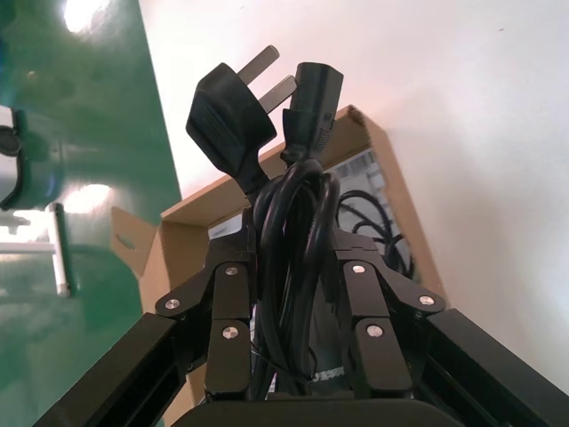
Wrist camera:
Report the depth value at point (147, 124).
172.8 cm
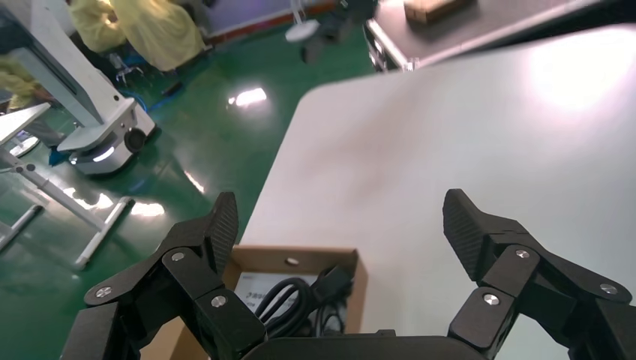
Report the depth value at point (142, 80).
354.6 cm
